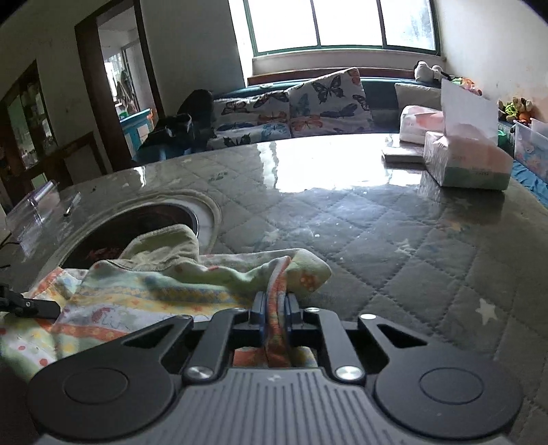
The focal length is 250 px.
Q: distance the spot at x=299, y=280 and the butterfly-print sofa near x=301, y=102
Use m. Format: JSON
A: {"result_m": 1.78}
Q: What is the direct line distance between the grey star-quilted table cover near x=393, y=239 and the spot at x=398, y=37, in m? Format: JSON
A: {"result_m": 2.96}
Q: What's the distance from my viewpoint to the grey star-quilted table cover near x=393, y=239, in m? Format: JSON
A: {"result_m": 0.22}
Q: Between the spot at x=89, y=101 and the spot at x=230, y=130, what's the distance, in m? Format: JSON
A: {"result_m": 1.79}
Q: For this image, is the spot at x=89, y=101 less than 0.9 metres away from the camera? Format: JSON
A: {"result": false}
